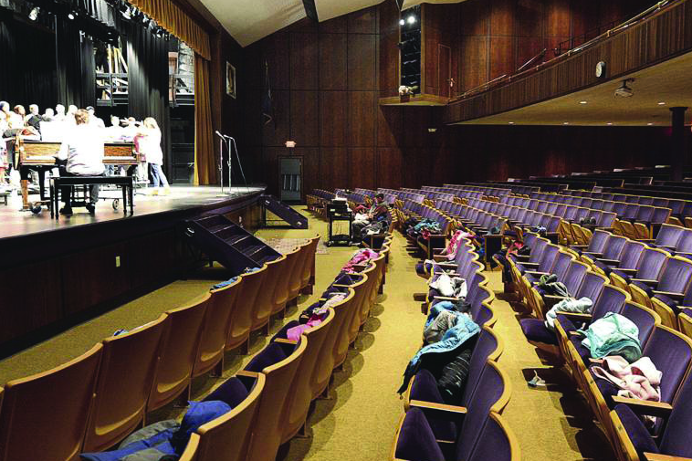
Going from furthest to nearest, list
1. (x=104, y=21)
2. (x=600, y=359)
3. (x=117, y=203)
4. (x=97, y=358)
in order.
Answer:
(x=104, y=21), (x=117, y=203), (x=600, y=359), (x=97, y=358)

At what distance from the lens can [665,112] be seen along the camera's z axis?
470 inches

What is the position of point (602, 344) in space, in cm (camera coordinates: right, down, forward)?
(119, 53, 238)

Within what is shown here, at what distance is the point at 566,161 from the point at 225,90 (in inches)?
432

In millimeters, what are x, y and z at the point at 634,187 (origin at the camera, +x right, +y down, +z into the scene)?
(5968, -887, 10389)

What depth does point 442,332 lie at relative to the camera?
2.54m

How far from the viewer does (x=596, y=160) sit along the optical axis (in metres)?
16.8

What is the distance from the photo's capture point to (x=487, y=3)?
1618cm

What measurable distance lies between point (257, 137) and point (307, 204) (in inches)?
98.8

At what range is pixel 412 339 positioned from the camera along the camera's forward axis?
389cm

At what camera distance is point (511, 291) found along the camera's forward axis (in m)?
5.12

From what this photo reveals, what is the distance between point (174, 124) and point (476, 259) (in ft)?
38.5

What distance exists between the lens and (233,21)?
501 inches

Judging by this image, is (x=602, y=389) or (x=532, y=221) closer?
(x=602, y=389)

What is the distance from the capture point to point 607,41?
7.74 m

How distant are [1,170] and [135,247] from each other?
4569mm

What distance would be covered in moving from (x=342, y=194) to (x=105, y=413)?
11.3 m

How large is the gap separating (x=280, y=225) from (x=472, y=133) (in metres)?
8.31

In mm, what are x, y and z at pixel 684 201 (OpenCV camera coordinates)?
(4654, -402, 6881)

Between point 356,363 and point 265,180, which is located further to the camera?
point 265,180

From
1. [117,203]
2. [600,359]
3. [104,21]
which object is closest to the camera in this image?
[600,359]

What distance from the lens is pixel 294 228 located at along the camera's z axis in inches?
403

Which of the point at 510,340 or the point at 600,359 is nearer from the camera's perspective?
the point at 600,359
